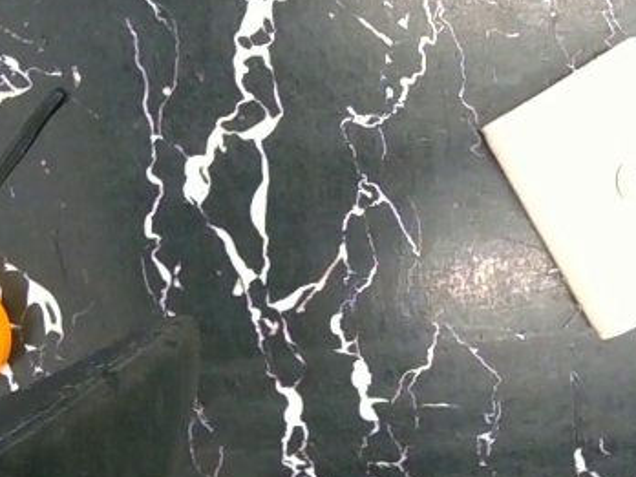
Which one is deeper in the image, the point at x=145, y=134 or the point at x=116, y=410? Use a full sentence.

Ranking the point at x=116, y=410 and the point at x=145, y=134 by depth, the farther comes out as the point at x=145, y=134.

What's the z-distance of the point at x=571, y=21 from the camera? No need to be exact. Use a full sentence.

The range from the camera to the point at x=571, y=21 is 31 cm.

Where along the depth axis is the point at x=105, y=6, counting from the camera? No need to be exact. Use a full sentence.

The point at x=105, y=6 has a depth from the camera of 34 cm.

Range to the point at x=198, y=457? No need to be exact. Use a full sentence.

Relative to the camera, the point at x=198, y=457 sits at a depth of 37 cm.

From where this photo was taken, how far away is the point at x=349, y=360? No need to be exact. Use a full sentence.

The photo places the point at x=349, y=360 at a depth of 35 cm.

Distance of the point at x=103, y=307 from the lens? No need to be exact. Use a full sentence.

In this image, the depth of the point at x=103, y=307 is roughly 36 cm.

